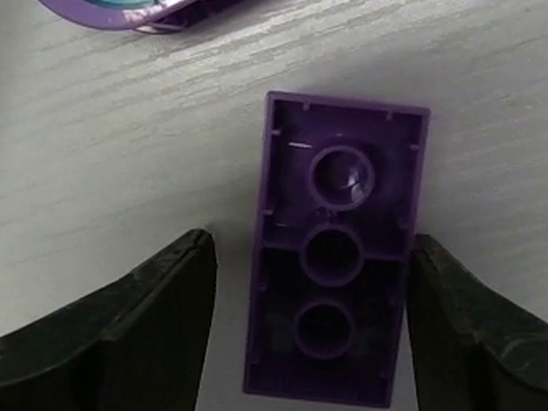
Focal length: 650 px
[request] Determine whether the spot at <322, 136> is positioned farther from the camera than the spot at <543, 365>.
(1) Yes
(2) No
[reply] (1) Yes
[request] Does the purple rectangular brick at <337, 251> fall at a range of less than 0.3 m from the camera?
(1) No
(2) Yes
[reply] (2) Yes
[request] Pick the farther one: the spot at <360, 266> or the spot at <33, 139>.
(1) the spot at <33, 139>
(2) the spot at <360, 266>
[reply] (1) the spot at <33, 139>
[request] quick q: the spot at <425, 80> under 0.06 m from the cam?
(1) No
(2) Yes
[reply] (1) No
